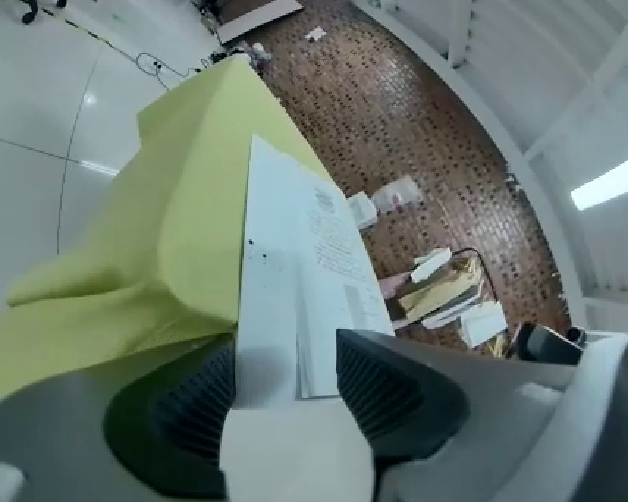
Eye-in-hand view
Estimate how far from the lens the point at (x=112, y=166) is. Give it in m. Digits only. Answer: 0.68
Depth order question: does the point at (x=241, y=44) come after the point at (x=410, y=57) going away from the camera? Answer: yes
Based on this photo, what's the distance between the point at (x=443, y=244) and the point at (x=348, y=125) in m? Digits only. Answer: 1.83
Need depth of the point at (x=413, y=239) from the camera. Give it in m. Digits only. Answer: 2.37
